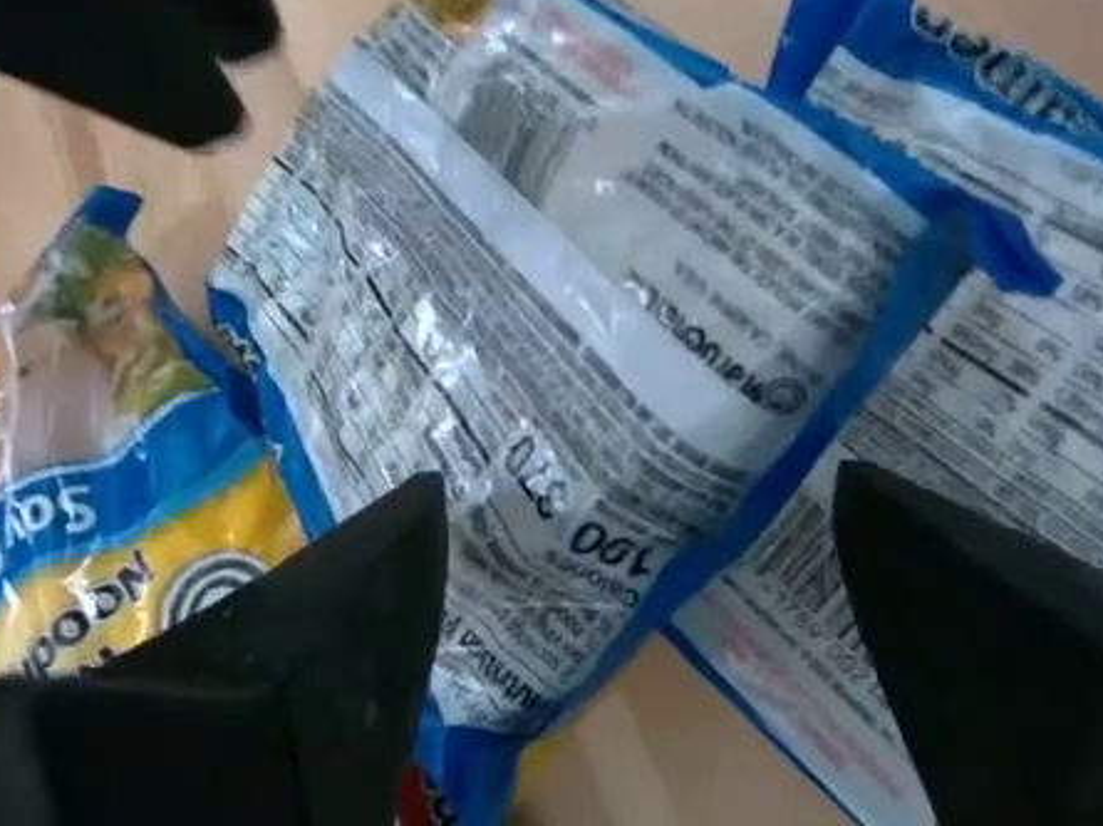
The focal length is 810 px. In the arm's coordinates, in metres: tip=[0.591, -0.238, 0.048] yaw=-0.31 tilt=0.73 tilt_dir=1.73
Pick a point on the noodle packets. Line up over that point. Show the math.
Noodle packets: pixel (583, 403)
Where the gripper would land: (638, 517)
Offset right in the image: about -0.005 m
Offset up in the image: about 0.014 m
Image right, in the arm's axes = (cos(yaw), sin(yaw)) = (cos(-0.31), sin(-0.31)) = (0.952, -0.305)
Image up, in the arm's axes = (-sin(yaw), cos(yaw)) = (0.305, 0.952)
Move = offset right * image right + offset up * image up = -0.005 * (0.952, -0.305) + 0.014 * (0.305, 0.952) = (0.000, 0.015) m
Goal = tip + move = (0.591, -0.238) + (0.000, 0.015) = (0.591, -0.223) m
Length of the move = sqrt(0.000^2 + 0.015^2) = 0.015 m
Lined up to begin with (within 0.02 m)? 0.015 < 0.02, so yes
